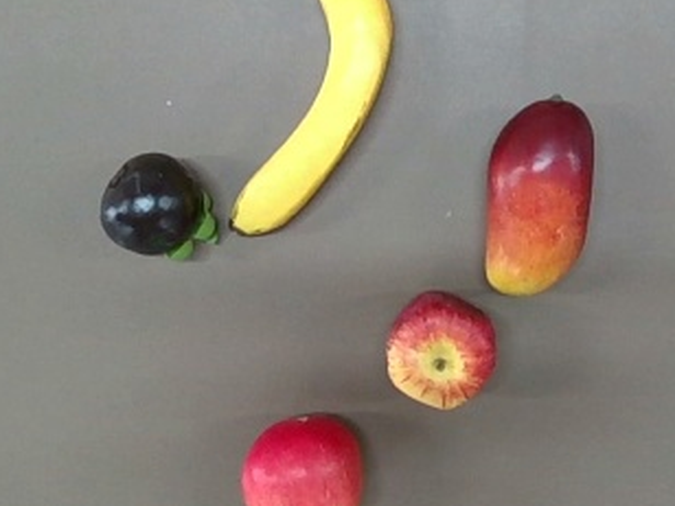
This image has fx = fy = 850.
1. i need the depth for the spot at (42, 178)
58 cm
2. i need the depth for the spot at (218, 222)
57 cm
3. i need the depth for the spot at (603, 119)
52 cm
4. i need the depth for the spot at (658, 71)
51 cm
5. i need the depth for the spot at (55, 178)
58 cm
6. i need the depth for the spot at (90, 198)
58 cm
